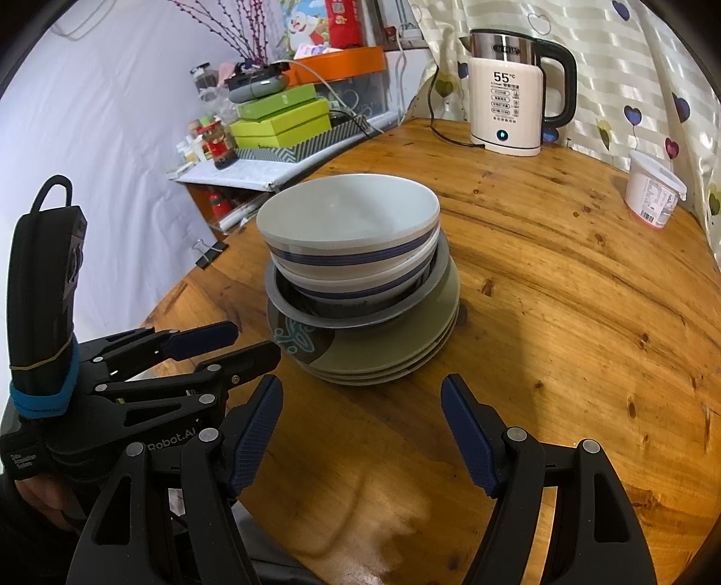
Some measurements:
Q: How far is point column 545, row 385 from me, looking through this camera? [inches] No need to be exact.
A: That's 6 in.
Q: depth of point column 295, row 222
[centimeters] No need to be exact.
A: It's roughly 17 cm from the lens.
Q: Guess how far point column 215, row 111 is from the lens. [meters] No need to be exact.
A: Depth: 0.65 m.
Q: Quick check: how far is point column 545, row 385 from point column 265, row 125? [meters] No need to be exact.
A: They're about 0.62 m apart.
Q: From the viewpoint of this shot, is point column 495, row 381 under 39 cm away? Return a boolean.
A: True
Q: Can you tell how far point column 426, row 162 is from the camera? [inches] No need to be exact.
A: Estimated at 15 in.
